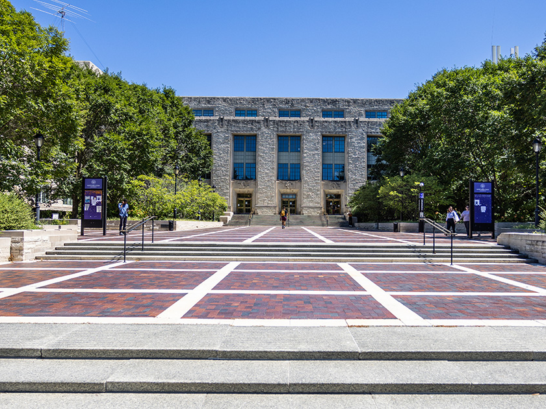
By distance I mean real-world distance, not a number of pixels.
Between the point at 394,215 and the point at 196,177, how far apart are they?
2111cm

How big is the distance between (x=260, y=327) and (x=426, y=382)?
2.07 meters

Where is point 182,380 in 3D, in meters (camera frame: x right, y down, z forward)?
(-0.82, 1.62, 3.60)

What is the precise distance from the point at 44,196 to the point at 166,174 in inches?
377

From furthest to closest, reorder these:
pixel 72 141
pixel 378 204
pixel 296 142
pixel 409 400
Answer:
pixel 296 142 → pixel 378 204 → pixel 72 141 → pixel 409 400

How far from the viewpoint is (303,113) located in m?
55.0

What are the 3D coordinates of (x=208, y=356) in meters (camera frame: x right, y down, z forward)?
(-0.66, 1.59, 4.10)

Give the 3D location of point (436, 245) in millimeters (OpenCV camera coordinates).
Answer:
(6219, 1541, 14329)

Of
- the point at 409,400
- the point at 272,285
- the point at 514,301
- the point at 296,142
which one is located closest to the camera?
the point at 409,400

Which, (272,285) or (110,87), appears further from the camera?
(110,87)

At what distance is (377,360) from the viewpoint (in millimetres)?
4044

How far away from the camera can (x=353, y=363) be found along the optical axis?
3950 mm

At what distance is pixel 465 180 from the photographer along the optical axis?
28455mm

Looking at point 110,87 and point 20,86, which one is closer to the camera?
point 20,86

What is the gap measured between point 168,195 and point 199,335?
88.9 ft

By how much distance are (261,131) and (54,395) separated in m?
49.6

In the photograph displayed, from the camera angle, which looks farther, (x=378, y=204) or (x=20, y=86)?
(x=378, y=204)

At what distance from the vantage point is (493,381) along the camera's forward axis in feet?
11.4

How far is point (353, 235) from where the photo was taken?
20.8 meters

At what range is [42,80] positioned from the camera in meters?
18.7

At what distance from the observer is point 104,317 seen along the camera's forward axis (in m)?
5.38

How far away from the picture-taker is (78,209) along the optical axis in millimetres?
32040

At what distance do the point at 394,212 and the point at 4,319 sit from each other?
33.0 meters
